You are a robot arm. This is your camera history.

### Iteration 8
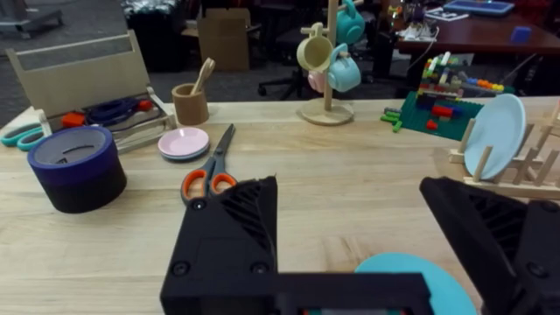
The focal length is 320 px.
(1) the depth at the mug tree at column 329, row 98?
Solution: 0.59 m

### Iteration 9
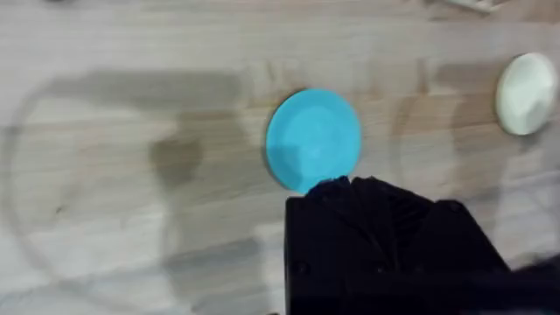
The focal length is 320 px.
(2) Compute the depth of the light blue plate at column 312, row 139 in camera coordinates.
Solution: 0.35 m
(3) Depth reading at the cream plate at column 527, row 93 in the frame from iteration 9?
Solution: 0.46 m
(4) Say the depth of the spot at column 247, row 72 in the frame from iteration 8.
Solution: 3.08 m
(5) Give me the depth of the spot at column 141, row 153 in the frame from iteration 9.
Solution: 0.30 m
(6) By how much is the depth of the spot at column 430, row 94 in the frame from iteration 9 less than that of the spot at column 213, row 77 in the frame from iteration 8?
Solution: 2.59 m
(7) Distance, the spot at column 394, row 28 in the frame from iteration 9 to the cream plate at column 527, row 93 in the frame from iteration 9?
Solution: 0.25 m
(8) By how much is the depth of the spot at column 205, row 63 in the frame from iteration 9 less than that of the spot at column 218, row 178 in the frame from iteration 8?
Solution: 0.14 m
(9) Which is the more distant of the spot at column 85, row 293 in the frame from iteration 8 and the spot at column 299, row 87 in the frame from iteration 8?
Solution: the spot at column 299, row 87 in the frame from iteration 8
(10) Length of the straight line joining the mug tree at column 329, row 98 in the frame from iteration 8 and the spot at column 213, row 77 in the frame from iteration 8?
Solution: 2.59 m
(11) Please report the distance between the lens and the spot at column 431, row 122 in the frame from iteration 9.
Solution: 0.41 m
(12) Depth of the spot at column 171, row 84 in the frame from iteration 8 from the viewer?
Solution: 2.77 m
